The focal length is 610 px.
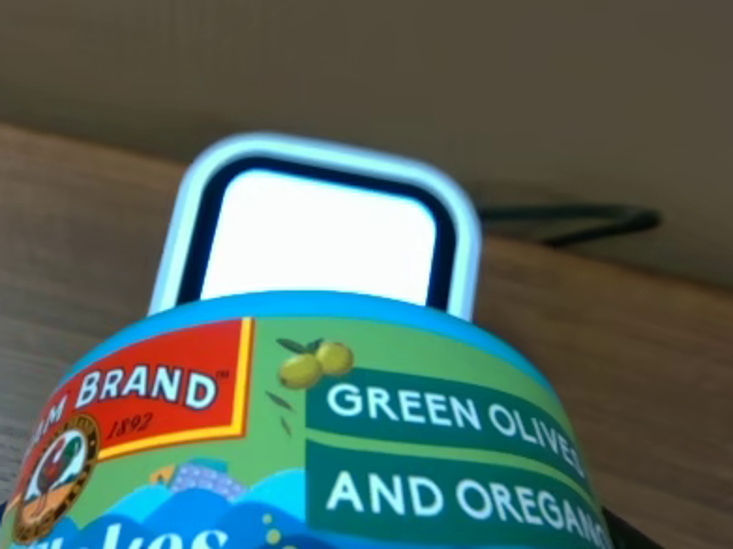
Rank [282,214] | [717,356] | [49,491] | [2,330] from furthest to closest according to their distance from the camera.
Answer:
[717,356] → [2,330] → [282,214] → [49,491]

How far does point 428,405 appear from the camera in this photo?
0.07m

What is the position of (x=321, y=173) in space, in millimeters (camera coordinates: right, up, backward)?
(-14, 30, -182)

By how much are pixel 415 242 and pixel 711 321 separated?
0.604 feet

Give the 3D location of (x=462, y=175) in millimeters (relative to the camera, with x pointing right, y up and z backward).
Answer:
(43, 45, -284)

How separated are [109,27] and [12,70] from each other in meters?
0.07

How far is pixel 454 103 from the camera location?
0.26 m

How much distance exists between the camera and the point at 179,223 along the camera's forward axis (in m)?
0.17

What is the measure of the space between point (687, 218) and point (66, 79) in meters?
0.29

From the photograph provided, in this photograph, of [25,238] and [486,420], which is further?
[25,238]

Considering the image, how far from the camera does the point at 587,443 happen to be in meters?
0.25

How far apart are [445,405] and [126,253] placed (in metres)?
0.23

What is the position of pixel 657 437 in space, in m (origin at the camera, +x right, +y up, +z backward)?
(0.116, -0.066, -0.255)

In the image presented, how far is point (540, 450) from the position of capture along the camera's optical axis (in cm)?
7.0

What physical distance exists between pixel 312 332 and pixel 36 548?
35mm

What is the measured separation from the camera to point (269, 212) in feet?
0.58

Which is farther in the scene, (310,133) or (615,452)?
(310,133)

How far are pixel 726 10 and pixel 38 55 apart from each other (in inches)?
10.74

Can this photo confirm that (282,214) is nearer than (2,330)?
Yes

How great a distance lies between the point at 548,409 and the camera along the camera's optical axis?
7.9 centimetres

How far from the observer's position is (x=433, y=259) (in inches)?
7.03

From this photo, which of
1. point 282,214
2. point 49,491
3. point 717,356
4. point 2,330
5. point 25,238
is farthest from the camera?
point 717,356

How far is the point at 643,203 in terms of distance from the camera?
281mm
